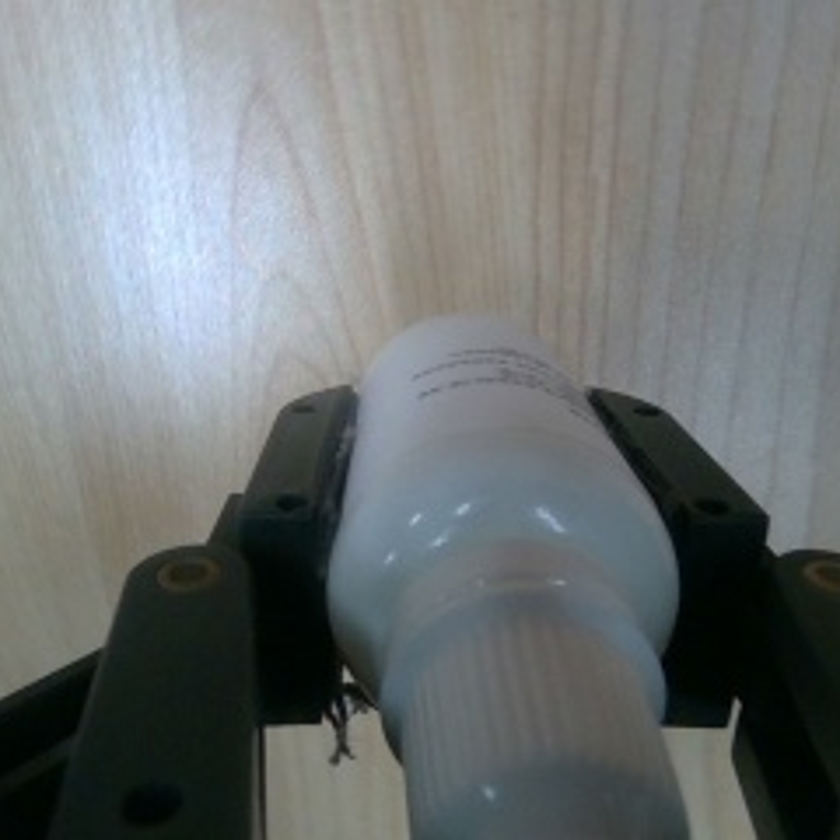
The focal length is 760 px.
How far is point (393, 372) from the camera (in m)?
0.100
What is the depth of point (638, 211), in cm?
13.3
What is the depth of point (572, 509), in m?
0.070
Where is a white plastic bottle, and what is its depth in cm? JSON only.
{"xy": [502, 561], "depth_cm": 6.7}
